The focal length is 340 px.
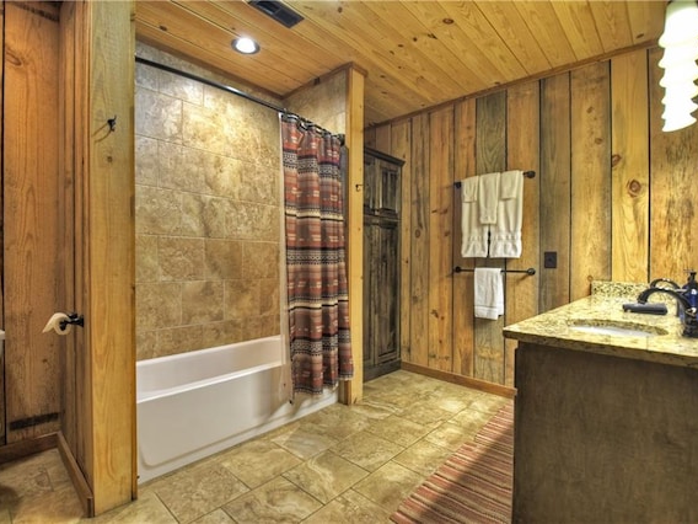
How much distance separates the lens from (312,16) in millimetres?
1934

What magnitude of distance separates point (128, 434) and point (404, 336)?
235 cm

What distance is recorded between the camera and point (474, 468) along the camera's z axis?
1724 mm

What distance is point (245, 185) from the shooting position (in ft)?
8.68

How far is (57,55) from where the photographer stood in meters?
1.87

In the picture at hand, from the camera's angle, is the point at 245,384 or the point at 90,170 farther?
the point at 245,384

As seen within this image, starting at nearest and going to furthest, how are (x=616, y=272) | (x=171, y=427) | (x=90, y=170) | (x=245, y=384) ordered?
(x=90, y=170), (x=171, y=427), (x=245, y=384), (x=616, y=272)

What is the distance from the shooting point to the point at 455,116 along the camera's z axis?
294 centimetres

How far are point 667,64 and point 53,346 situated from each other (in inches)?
135

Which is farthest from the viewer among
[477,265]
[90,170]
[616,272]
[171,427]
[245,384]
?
[477,265]

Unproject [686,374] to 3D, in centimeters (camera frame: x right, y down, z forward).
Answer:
(87, 29, 91)

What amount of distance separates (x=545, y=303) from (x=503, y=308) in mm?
281

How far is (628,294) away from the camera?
2.20 m

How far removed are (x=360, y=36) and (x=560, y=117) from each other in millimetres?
1512

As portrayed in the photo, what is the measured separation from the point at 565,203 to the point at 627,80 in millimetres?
811

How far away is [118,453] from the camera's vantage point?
1.37 m

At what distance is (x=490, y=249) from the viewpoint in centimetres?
269

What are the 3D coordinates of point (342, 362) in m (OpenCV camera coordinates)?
(-0.05, 0.68, 2.32)

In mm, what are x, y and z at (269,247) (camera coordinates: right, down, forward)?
(-661, -118, 2823)

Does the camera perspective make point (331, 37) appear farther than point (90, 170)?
Yes

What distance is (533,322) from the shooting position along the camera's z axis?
130 cm

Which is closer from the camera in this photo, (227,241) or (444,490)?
(444,490)

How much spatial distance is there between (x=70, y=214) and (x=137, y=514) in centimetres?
138
